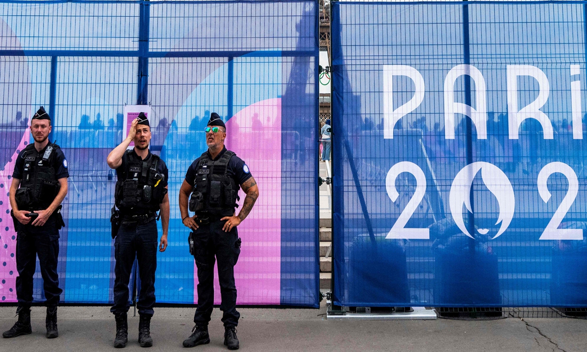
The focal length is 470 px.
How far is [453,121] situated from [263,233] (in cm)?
247

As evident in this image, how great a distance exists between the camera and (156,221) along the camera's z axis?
4879 mm

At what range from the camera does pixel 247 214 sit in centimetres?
444

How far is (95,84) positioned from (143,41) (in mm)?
744

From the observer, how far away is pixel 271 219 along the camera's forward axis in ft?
17.3

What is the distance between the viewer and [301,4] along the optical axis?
211 inches

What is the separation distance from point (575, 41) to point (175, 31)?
4.56 metres

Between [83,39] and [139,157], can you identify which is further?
[83,39]

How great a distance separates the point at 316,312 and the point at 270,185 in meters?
1.55

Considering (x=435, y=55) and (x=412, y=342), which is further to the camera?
(x=435, y=55)

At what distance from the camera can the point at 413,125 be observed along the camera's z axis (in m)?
5.18

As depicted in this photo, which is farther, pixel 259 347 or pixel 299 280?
pixel 299 280

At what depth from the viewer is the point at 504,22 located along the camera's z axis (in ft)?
17.2

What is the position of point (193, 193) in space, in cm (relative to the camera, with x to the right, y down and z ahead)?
(-93, 16, 432)

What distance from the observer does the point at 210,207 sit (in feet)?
14.0

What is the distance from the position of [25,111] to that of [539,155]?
5.89m

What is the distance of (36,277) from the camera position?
5.39 m

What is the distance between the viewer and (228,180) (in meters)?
4.32

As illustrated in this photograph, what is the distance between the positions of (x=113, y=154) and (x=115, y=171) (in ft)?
4.06

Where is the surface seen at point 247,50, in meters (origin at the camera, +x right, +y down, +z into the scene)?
(-0.53, -1.45, 5.37)

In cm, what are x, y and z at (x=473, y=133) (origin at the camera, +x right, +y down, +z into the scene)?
(200, -48, 516)
